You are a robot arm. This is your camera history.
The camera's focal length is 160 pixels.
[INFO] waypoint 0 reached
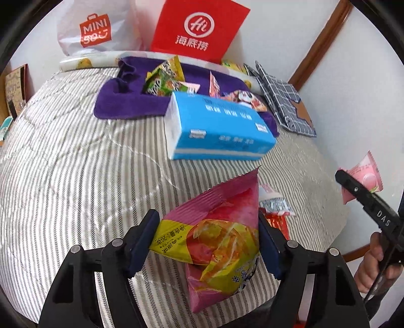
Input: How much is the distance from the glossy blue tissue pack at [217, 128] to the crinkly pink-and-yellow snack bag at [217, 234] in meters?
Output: 0.126
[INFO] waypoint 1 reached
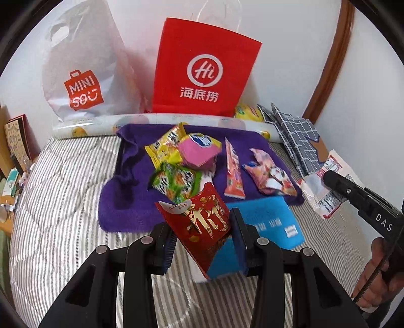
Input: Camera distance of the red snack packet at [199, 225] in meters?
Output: 0.092
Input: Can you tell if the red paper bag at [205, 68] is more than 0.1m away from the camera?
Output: yep
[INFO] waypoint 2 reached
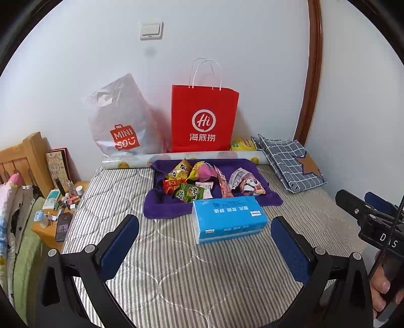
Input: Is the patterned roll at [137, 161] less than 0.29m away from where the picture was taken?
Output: nope
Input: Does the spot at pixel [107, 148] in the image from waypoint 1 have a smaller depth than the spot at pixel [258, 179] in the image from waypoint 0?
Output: nope
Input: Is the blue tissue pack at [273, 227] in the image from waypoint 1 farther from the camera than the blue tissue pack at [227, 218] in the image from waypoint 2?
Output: nope
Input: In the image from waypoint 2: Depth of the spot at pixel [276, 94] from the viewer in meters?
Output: 0.640
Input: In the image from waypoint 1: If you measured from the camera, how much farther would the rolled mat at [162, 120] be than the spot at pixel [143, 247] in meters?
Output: 0.249
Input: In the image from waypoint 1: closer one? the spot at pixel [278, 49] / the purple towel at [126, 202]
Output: purple towel at [126, 202]
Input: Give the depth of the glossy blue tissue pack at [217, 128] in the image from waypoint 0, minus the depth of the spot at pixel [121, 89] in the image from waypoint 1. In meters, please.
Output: -0.087
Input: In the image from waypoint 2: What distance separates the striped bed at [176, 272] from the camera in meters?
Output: 0.248
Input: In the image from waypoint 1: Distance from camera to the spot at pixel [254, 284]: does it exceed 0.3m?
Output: nope
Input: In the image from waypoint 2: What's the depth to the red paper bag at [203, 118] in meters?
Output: 0.527
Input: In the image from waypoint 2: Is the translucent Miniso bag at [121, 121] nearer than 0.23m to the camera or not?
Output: nope
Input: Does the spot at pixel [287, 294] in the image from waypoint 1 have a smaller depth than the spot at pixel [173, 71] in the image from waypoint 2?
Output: yep
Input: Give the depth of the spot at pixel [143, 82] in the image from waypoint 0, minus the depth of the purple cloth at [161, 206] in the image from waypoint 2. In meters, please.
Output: -0.072
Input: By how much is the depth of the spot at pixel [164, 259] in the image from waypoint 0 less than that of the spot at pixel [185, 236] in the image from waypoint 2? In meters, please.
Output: 0.193
